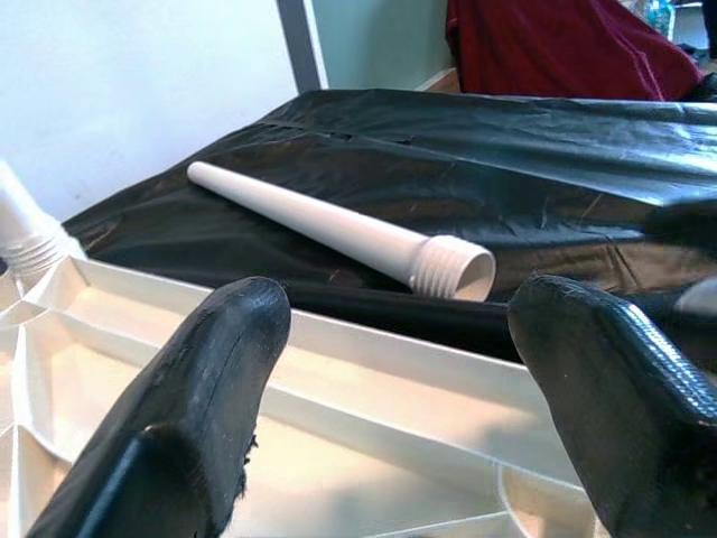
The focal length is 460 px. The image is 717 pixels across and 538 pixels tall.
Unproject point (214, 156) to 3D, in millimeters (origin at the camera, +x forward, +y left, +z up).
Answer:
(678, 219, 168)

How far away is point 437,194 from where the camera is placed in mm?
480

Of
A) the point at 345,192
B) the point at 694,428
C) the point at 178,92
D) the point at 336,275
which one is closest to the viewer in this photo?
the point at 694,428

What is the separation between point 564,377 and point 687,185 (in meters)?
0.433

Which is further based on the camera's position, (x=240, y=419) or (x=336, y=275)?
(x=336, y=275)

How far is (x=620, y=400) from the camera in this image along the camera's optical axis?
6.6 cm

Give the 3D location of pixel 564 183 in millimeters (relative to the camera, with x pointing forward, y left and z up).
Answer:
(453, -206, 86)

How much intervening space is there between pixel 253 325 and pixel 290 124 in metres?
0.734

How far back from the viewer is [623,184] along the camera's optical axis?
434 mm

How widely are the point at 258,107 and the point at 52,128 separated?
0.378 metres

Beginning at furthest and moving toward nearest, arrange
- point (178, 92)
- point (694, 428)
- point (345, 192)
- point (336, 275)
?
point (178, 92), point (345, 192), point (336, 275), point (694, 428)

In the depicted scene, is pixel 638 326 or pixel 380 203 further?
pixel 380 203

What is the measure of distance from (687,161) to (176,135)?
72.0cm

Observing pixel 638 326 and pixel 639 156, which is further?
pixel 639 156

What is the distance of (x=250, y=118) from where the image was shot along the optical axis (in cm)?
87.6

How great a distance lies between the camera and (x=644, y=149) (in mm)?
485

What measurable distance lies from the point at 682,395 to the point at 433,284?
23.8cm

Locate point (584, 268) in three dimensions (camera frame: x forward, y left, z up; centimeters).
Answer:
(34.2, -17.1, 0.0)

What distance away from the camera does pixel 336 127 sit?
720 mm

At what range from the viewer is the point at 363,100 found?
797mm

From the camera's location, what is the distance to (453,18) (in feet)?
4.775

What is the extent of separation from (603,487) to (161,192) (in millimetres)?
640

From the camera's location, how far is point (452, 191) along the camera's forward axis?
1.576 ft
